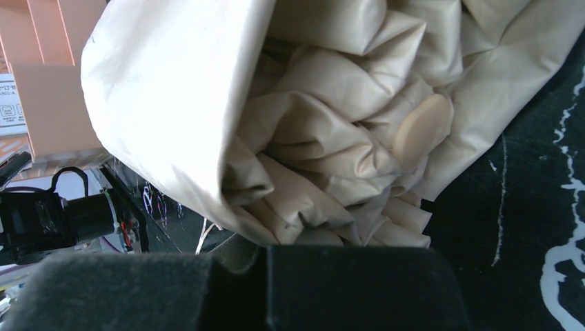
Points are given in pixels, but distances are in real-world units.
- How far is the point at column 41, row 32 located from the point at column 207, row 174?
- Around 0.350 m.
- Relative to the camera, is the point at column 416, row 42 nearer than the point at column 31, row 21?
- Yes.
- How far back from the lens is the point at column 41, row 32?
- Around 0.292 m.
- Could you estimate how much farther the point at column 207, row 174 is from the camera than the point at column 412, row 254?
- Around 0.031 m.
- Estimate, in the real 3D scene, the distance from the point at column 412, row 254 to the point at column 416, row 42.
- Around 0.057 m.
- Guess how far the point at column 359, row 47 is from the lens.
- Around 0.069 m.
